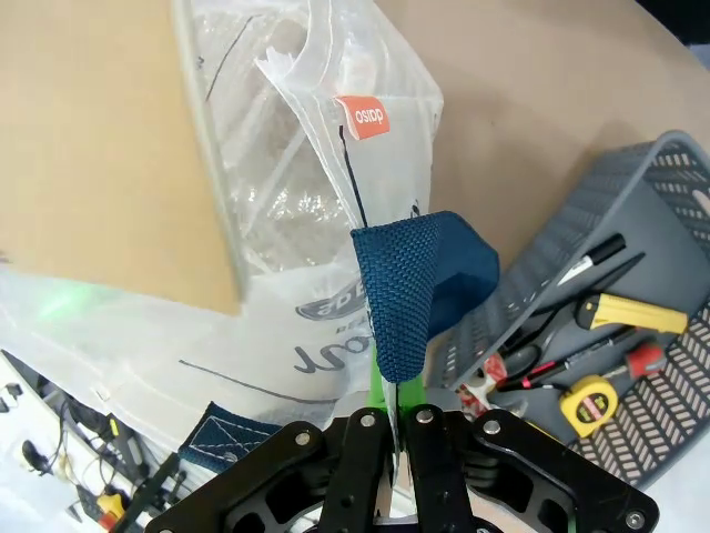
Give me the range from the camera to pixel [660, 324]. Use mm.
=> roughly 307 mm
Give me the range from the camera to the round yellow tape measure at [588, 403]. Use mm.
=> roughly 345 mm
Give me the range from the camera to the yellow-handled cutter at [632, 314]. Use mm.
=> roughly 309 mm
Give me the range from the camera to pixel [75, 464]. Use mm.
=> roughly 1131 mm
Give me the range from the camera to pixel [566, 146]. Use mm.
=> roughly 314 mm
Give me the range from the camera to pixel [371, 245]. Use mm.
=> roughly 105 mm
